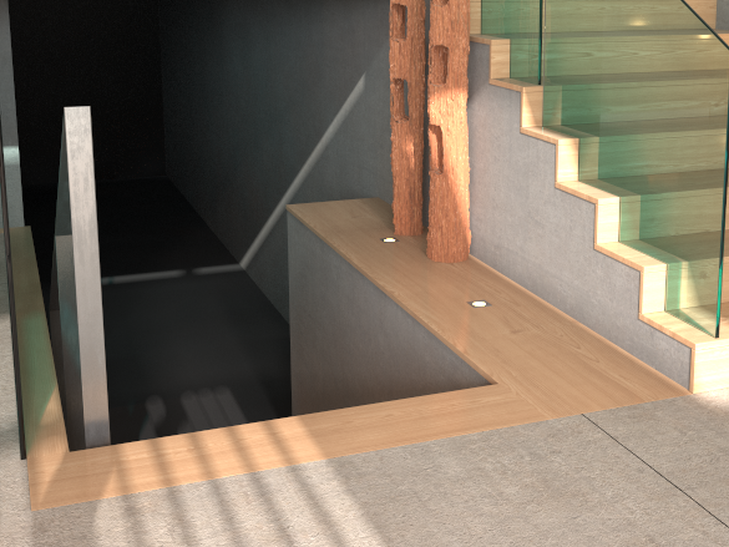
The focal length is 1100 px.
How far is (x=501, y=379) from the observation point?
12.2 feet

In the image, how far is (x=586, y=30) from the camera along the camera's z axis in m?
4.13

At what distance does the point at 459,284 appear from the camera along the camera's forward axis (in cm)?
478

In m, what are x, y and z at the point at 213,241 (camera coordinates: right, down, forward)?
(-1.54, -0.34, 11.50)

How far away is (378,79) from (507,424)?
10.8 ft

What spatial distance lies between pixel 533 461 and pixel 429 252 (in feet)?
7.03

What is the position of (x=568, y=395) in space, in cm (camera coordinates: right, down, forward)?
(66, 40, 358)

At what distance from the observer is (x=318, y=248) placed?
5752 millimetres

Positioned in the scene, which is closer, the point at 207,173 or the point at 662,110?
the point at 662,110

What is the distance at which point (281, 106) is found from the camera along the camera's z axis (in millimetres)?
8527

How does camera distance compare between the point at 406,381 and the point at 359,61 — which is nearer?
the point at 406,381

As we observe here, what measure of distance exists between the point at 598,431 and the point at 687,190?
89 cm

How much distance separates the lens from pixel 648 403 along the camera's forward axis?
3.51 meters

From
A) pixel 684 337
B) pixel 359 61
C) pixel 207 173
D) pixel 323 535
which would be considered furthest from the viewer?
pixel 207 173

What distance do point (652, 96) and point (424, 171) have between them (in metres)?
2.09

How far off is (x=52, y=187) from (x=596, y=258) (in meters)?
11.2

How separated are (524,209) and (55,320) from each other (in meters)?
2.49

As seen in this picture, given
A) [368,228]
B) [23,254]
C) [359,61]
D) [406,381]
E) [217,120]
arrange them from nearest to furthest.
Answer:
[406,381] → [23,254] → [368,228] → [359,61] → [217,120]

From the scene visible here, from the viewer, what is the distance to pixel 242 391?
300 inches

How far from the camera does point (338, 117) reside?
7.10m

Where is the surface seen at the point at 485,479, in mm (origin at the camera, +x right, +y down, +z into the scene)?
(332, 558, 3047)

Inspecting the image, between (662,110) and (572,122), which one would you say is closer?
(662,110)

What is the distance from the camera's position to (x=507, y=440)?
129 inches
